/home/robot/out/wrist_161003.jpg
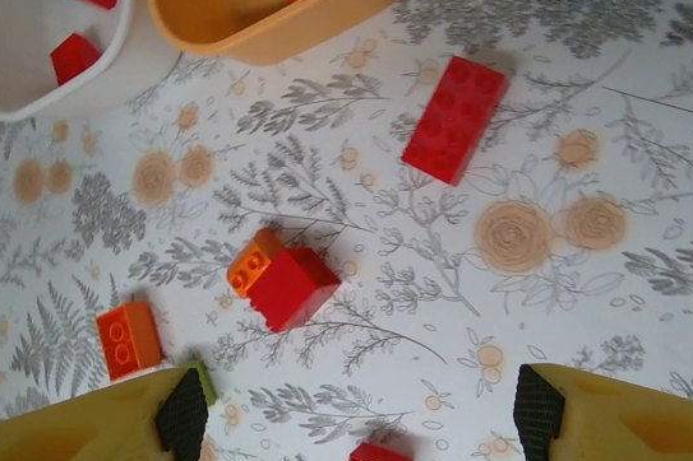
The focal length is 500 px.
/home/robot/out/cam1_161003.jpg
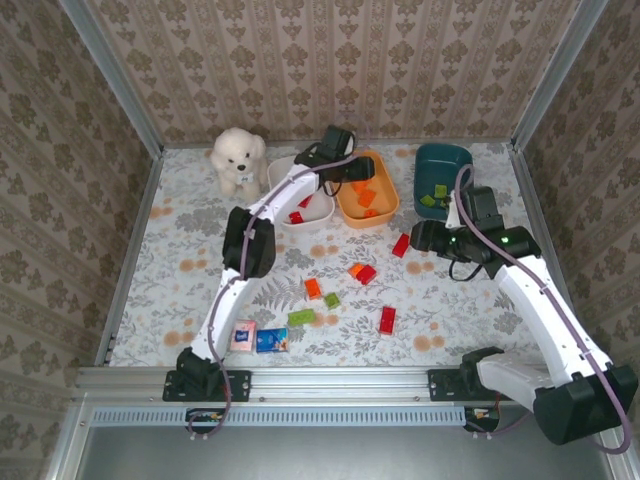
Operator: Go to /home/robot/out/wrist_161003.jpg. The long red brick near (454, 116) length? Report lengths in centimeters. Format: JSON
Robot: {"estimate_cm": 6.4}
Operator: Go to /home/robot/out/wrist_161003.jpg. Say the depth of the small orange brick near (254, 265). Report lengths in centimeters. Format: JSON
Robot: {"estimate_cm": 29.6}
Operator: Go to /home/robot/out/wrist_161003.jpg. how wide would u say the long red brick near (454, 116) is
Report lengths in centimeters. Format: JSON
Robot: {"estimate_cm": 3.4}
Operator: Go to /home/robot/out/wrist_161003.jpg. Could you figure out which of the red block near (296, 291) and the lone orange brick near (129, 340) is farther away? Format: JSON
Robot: {"estimate": "lone orange brick"}
